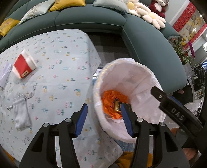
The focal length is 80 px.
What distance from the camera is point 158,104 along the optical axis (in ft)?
0.755

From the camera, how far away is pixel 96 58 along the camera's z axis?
1.433 ft

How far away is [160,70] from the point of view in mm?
422

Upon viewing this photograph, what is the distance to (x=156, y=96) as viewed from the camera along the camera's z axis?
12.0cm

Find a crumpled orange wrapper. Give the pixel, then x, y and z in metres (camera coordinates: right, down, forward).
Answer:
(108, 102), at (0.023, 0.086, 0.368)

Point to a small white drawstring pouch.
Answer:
(21,111)

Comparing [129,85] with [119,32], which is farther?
[119,32]

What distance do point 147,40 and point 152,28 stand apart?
0.449 metres

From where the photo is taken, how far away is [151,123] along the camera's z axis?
21.4 cm

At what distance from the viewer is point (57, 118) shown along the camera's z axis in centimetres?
15.9

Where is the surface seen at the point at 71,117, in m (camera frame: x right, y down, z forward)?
(-0.036, 0.038, 0.079)

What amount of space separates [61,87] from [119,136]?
187 mm

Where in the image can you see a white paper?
(4, 73)

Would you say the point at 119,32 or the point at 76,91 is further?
the point at 119,32

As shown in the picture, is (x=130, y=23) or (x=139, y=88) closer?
(x=139, y=88)

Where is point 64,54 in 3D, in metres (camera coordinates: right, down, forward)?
(-0.131, -0.099, 0.230)

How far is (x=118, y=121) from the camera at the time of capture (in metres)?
0.343

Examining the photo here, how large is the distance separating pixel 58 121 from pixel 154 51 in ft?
2.162

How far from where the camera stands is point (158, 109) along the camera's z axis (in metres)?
0.225

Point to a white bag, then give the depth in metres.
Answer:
[129,72], 0.291 metres

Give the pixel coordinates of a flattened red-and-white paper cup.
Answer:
[23, 65]

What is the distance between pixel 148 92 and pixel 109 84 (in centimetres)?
17.1

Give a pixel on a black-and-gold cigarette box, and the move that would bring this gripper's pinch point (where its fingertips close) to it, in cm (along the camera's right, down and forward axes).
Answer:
(117, 106), offset (6.2, 7.0, 22.3)
